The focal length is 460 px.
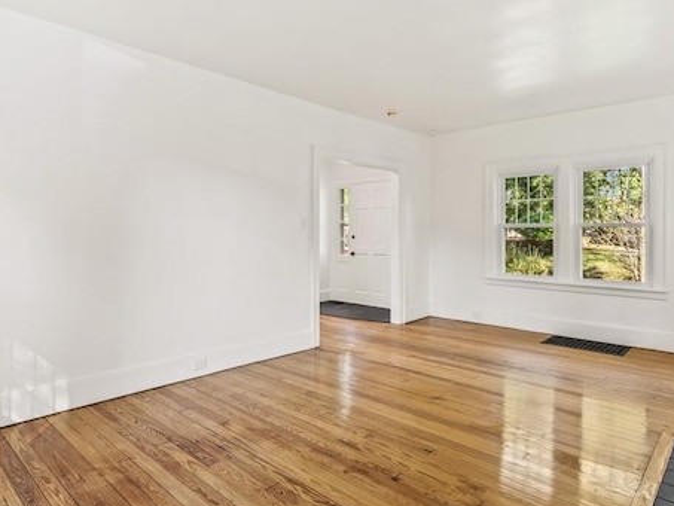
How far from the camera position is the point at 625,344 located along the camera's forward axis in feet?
16.1

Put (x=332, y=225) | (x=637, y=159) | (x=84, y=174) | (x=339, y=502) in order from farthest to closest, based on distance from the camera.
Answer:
(x=332, y=225) > (x=637, y=159) > (x=84, y=174) > (x=339, y=502)

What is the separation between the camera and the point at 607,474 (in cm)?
240

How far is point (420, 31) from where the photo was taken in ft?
10.2

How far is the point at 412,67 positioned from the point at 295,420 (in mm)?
2899

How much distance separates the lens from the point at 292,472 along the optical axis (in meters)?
2.42

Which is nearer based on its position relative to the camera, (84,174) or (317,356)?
(84,174)

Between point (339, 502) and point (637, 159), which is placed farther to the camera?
point (637, 159)

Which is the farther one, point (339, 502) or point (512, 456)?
point (512, 456)

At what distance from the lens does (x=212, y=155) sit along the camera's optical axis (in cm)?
398

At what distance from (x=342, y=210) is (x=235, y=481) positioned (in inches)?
240

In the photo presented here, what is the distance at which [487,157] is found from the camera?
5.93 meters

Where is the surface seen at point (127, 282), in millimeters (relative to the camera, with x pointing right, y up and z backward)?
(-1581, -214, -3506)

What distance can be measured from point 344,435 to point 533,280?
3.70 meters

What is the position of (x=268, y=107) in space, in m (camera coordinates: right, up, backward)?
(-0.66, 1.41, -4.40)

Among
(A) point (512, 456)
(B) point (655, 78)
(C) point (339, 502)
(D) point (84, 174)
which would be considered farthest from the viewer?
(B) point (655, 78)

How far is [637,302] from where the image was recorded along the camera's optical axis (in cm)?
485

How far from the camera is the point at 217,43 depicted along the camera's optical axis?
3.35m

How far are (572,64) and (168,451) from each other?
4.05 m

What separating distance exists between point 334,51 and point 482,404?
2834mm

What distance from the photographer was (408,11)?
281 centimetres

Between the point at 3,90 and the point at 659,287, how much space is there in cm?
588

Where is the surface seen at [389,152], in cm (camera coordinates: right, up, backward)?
(67, 129, -580)
